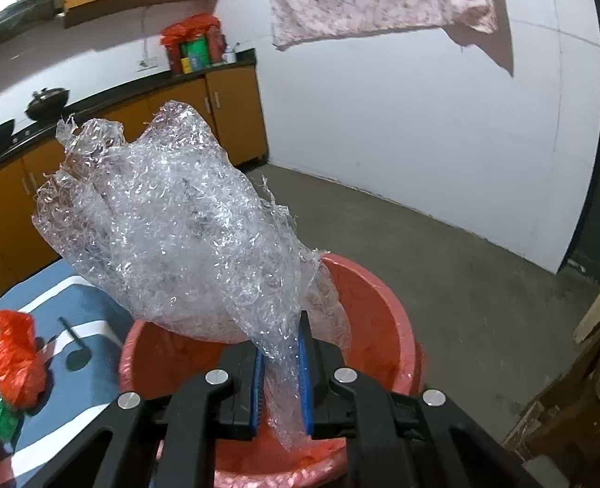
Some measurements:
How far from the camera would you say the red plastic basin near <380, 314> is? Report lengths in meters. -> Approximately 0.277 meters.
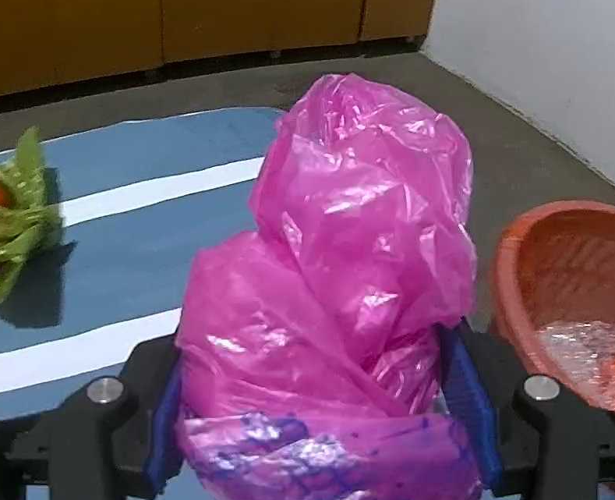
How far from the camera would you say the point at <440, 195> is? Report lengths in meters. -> Approximately 0.112 meters.
